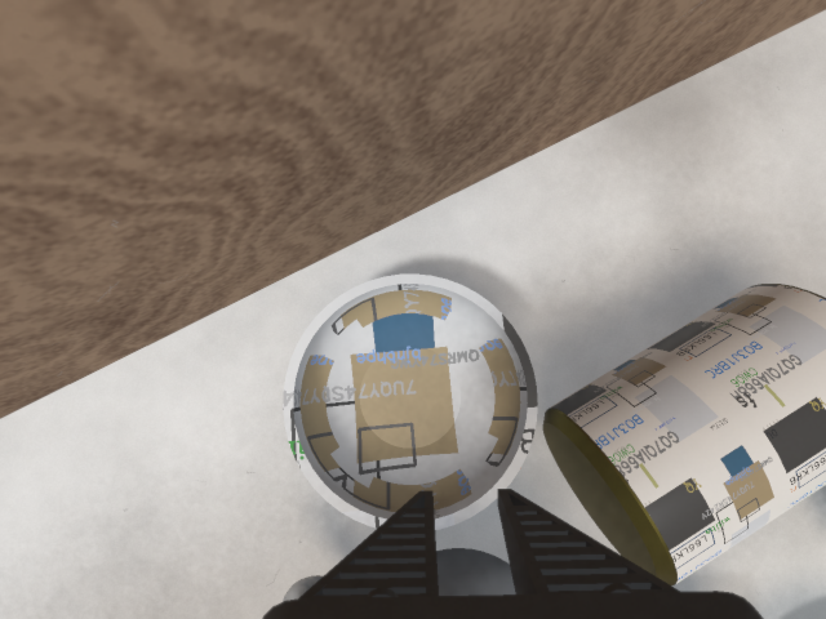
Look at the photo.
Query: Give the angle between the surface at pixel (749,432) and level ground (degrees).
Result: About 7 deg
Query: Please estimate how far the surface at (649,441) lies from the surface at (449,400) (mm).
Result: About 92 mm
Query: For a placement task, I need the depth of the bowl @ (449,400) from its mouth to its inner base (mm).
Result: About 33 mm
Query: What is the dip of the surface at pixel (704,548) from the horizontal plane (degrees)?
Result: About 35 deg
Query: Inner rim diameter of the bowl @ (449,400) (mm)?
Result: About 96 mm
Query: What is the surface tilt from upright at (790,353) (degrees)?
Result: About 63 deg
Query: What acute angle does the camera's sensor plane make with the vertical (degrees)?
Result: About 81 deg
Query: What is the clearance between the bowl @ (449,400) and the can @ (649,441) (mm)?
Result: About 4 mm
